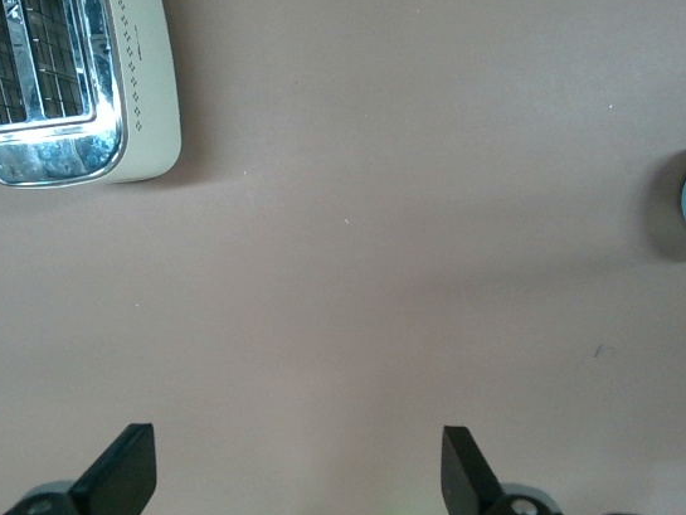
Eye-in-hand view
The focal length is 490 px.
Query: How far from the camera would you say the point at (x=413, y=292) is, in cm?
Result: Looks like 62.9 centimeters.
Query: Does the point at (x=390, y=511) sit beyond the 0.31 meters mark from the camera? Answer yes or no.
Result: Yes
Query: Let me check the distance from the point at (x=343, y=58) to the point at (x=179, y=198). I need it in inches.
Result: roughly 10.3 inches
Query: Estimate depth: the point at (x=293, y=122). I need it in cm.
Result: Roughly 59.2 centimeters from the viewpoint.
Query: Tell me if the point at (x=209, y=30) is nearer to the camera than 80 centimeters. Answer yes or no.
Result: Yes
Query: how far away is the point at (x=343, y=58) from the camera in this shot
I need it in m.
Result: The camera is 0.579 meters from the point at (x=343, y=58).
